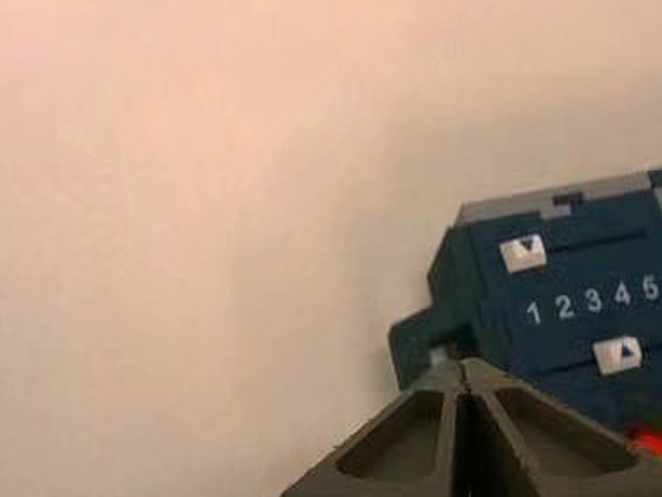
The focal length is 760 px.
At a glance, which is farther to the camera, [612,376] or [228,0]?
[228,0]

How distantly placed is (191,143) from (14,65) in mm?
121

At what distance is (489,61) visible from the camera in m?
0.490

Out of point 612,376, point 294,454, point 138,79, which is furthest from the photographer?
point 138,79

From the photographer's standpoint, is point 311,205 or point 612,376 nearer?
point 612,376

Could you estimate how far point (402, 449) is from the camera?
0.095 meters

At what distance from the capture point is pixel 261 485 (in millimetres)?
398

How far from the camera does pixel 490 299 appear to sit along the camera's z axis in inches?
13.38

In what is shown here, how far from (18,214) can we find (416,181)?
0.231 meters

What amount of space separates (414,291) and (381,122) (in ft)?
0.366

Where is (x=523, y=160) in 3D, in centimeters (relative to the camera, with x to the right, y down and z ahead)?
(12.2, -5.5, 46.5)

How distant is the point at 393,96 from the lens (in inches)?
18.90

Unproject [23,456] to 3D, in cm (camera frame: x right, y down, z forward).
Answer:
(-15.7, 10.7, 40.4)

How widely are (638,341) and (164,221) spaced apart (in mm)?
270

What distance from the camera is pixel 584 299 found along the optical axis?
340 mm

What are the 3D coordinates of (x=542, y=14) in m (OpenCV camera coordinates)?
(0.145, -0.160, 0.503)

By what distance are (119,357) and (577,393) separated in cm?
24.4

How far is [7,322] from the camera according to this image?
0.429 metres

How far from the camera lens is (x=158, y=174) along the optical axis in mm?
460

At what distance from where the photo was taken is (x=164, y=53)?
489 millimetres

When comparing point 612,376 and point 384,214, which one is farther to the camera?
point 384,214

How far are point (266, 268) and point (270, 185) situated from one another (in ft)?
0.174

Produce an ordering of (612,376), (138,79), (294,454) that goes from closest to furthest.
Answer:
(612,376) < (294,454) < (138,79)
